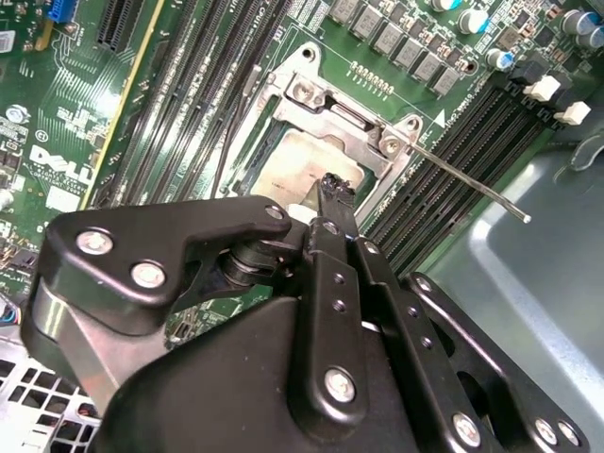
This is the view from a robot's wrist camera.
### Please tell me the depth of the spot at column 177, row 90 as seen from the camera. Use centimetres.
15.3cm.

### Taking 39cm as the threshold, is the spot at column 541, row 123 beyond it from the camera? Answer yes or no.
No.

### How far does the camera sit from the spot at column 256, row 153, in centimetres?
16.9cm.

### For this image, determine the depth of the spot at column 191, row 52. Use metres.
0.146m.

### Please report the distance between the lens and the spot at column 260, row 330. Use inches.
3.0in.

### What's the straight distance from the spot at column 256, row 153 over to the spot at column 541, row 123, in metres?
0.128m.

